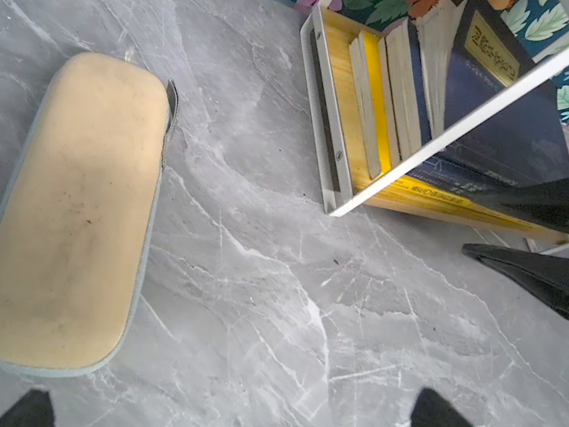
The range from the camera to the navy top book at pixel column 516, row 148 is 0.345 m.
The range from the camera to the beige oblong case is 0.191 m.
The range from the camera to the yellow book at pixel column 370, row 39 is 0.375 m.
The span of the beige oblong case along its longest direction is 0.170 m.
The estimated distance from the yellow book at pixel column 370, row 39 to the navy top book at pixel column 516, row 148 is 0.156 m.
